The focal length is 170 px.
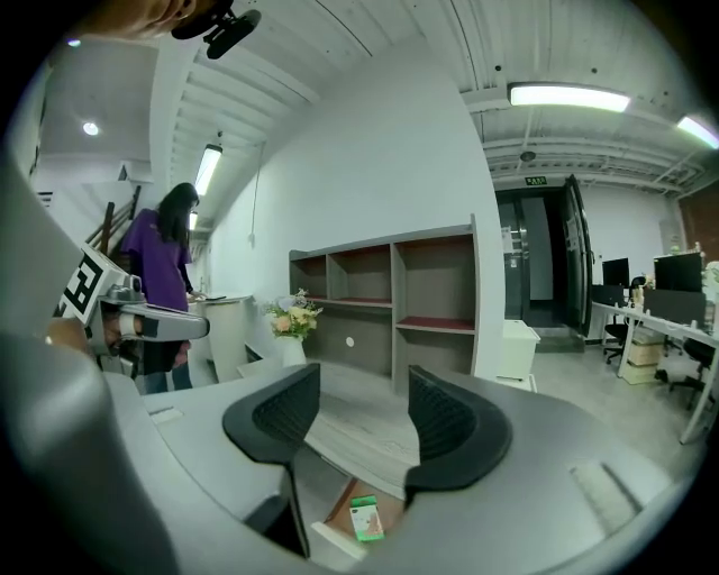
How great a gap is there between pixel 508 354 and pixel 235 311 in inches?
71.85

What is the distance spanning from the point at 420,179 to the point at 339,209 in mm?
428

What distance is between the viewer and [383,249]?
2.093 feet

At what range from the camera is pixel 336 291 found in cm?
75.1

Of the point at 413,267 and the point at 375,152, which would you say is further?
the point at 375,152

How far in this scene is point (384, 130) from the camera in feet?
2.17

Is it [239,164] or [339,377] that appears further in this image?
[239,164]

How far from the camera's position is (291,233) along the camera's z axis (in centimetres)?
110.8

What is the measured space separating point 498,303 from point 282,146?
6.499 feet

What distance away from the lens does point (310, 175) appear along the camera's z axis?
98.7 centimetres

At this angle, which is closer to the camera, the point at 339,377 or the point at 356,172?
the point at 339,377

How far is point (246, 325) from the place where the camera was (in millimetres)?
1686

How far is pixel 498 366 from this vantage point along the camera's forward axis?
449 millimetres

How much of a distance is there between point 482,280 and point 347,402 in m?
0.61

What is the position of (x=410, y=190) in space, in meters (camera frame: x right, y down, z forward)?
(0.199, -0.379, 0.614)

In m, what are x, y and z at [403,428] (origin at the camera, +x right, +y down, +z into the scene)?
(0.119, 0.398, 0.380)

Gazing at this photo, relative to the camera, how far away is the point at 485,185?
455 millimetres

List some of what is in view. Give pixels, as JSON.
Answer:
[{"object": "drawer", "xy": [337, 512]}, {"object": "green box", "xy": [363, 519]}]
